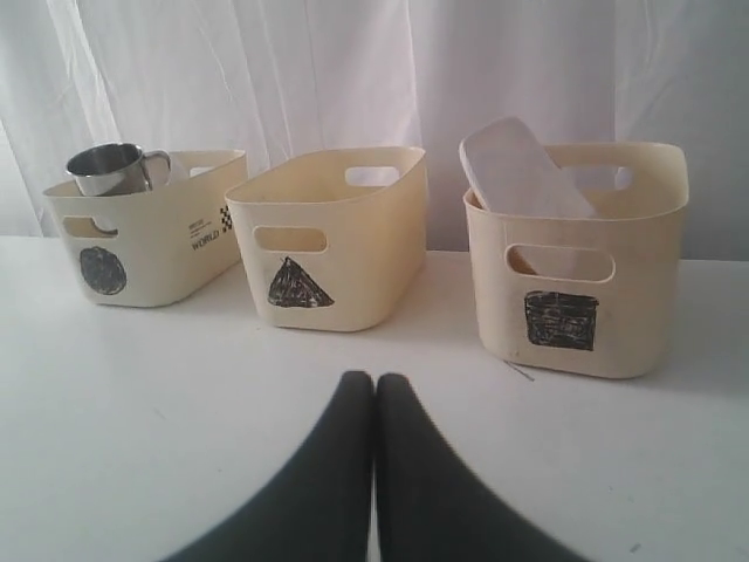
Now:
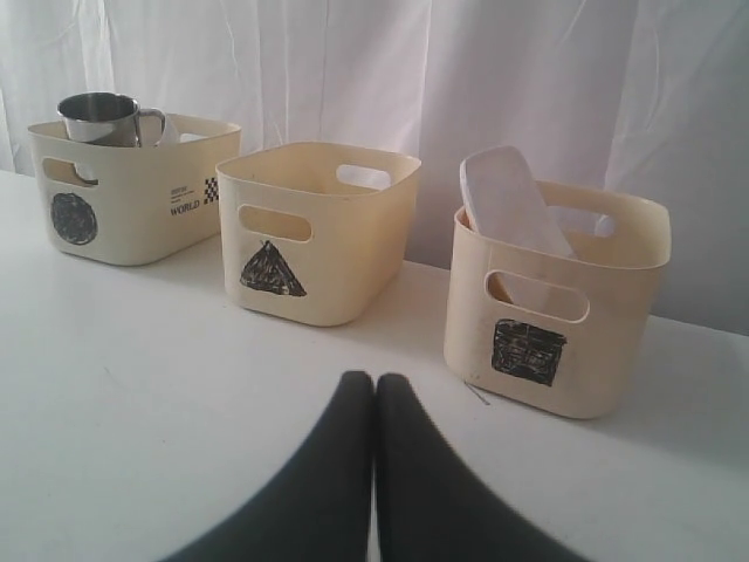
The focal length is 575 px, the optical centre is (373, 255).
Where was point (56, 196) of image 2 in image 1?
[82, 252]
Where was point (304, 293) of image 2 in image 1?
[332, 301]
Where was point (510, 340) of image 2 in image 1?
[542, 311]
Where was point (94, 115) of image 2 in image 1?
[101, 168]
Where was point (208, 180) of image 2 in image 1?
[223, 209]
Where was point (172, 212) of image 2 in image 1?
[194, 246]
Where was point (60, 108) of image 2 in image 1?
[68, 167]
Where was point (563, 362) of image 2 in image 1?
[599, 324]
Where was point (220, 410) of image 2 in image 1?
[269, 430]
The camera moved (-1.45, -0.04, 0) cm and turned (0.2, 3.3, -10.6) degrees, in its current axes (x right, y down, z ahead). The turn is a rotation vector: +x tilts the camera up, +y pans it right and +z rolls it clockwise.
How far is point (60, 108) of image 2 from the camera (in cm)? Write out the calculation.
Same point in image 1: (68, 167)
Lens distortion: small
Corrected for the turn = (68, 167) rotated by (-0.2, -3.3, 10.6) degrees = (47, 107)
Disparity in x = 47 - 60 = -13 px
Pixels from centre = 47 - 373 = -326 px
Depth = (focal length * move right - pixels from centre * move ahead) / disparity = (575 * (-1.45) - (-326) * 0) / (-13) = (-833.75 - 0) / (-13) = -833.75 / (-13) = 64.1 cm
